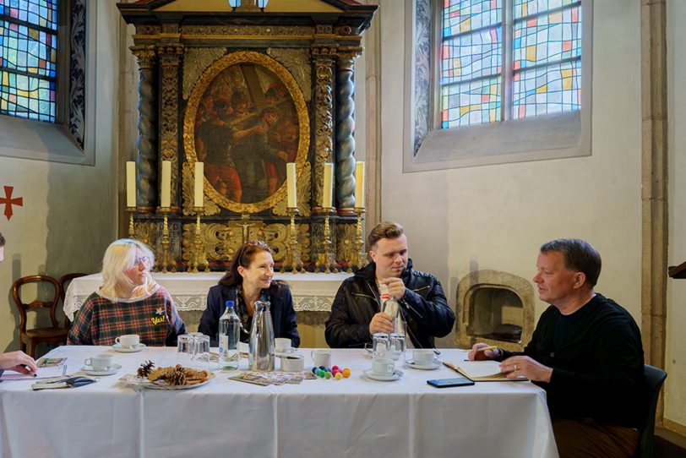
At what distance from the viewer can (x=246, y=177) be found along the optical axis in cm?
660

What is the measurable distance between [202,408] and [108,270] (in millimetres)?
1400

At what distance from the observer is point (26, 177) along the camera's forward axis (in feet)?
22.0

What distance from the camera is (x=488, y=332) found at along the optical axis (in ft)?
23.7

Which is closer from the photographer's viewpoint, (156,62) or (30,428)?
(30,428)

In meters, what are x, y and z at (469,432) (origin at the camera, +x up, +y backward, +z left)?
(-0.78, -2.46, -0.48)

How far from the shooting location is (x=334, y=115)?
669 cm

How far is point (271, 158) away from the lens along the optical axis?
661 cm

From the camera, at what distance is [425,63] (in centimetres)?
771

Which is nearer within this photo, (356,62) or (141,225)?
(141,225)

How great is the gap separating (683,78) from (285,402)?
14.7ft

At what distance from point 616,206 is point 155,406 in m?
4.68

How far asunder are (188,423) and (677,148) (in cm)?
459

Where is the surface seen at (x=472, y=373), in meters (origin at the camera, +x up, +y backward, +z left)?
(-0.61, -2.73, -0.55)

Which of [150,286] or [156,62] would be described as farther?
[156,62]

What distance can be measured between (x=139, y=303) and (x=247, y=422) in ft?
4.70

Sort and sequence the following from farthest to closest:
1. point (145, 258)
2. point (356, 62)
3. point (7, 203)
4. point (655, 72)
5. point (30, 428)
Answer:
point (356, 62) > point (7, 203) > point (655, 72) > point (145, 258) > point (30, 428)

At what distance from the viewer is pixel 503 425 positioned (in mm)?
2469

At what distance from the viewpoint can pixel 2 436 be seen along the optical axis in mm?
2439

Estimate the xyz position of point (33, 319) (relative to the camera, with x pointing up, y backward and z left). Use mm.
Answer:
(-952, -6727, 3246)

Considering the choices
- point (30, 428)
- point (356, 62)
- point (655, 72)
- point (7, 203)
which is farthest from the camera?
point (356, 62)

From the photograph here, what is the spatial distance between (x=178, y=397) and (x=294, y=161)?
4396mm

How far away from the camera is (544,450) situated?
2395mm
